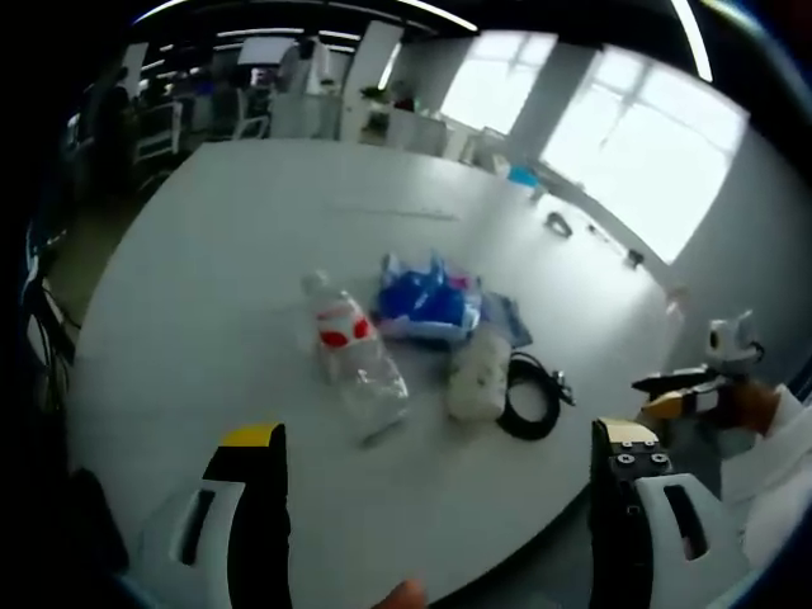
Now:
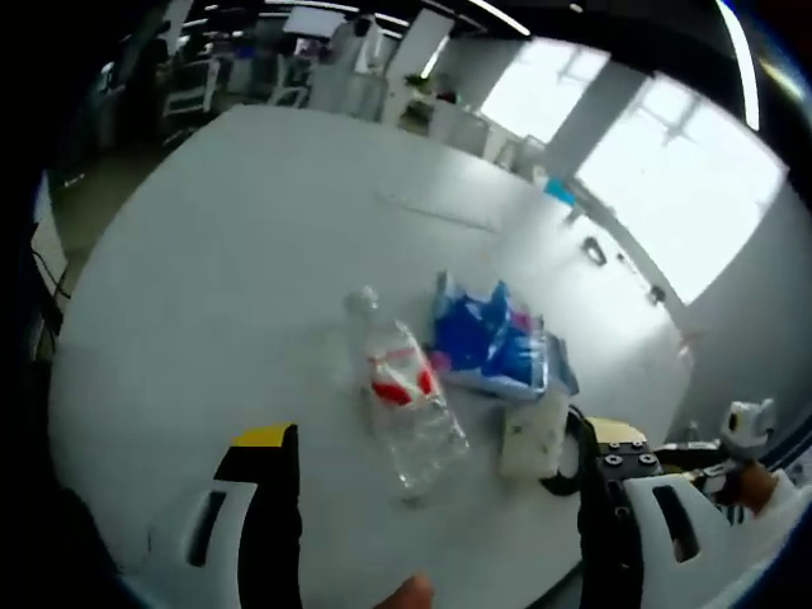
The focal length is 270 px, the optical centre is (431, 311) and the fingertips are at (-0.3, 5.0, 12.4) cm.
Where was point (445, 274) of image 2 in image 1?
[389, 255]
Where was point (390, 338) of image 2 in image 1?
[332, 299]
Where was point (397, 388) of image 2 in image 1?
[339, 335]
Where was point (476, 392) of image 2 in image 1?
[420, 344]
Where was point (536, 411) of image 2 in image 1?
[471, 351]
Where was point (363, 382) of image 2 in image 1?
[317, 340]
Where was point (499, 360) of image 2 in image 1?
[432, 311]
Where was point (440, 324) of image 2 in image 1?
[385, 293]
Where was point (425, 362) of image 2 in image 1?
[364, 316]
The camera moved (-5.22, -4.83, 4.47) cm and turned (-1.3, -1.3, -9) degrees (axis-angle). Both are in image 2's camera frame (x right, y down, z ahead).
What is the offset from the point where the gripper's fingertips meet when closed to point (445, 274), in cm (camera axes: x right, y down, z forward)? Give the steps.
Same point in image 1: (389, 255)
Lens distortion: small
Without the rotation = (389, 255) rotated by (1.3, 1.3, 9) degrees = (405, 243)
Shift in x = 405 - 445 = -40 px
Pixels from centre = 405 - 431 = -26 px
Depth = (focal length * move right - pixels from centre * move ahead) / shift = (270 * (-5.22) - (-26) * 4.47) / (-40) = (-1409.4 - (-116.22)) / (-40) = -1293.18 / (-40) = 32.3 cm
Right of the camera = (x - centre x) * depth / focal length = (445 - 431) * 32.3 / 270 = 1.7 cm
Down from the camera = (y - centre y) * depth / focal length = (274 - 311) * 32.3 / 270 = -4.4 cm
Offset = (right, down, depth) - fingertips = (1.7, -4.4, 32.3) - (-0.3, 5.0, 12.4) = (2.0, -9.4, 19.9) cm
Would the fingertips close on that exact spot? no
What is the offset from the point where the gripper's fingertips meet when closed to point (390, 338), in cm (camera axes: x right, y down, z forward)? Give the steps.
Same point in image 1: (332, 299)
Lens distortion: small
Without the rotation = (332, 299) rotated by (1.3, 1.3, 9) degrees = (342, 278)
Shift in y = 278 - 338 = -60 px
Pixels from centre = 278 - 311 = -33 px
Depth = (focal length * move down - pixels from centre * move ahead) / shift = (270 * (-4.83) - (-33) * 4.47) / (-60) = (-1304.1 - (-147.51)) / (-60) = -1156.59 / (-60) = 19.3 cm
Right of the camera = (x - centre x) * depth / focal length = (390 - 431) * 19.3 / 270 = -2.9 cm
Down from the camera = (y - centre y) * depth / focal length = (338 - 311) * 19.3 / 270 = 1.9 cm
Offset = (right, down, depth) - fingertips = (-2.9, 1.9, 19.3) - (-0.3, 5.0, 12.4) = (-2.6, -3.1, 6.9) cm
Would the fingertips close on that exact spot? no
